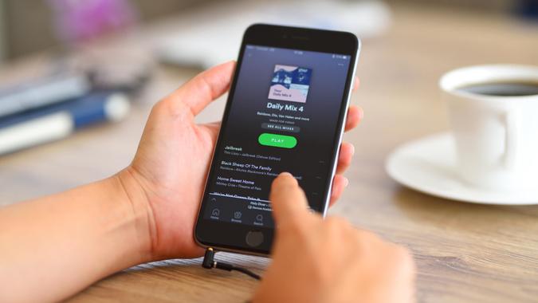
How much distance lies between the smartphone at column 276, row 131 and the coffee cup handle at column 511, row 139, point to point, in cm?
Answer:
Approximately 15.8 centimeters.
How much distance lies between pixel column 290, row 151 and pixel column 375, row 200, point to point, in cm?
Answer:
Approximately 10.9 centimeters.
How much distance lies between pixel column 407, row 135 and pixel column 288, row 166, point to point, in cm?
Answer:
Approximately 24.5 centimeters.
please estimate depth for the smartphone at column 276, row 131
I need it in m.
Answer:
The depth is 0.706 meters.
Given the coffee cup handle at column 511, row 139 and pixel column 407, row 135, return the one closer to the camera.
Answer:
I'd say the coffee cup handle at column 511, row 139.
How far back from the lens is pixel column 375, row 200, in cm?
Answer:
I'd estimate 77.9 centimeters.
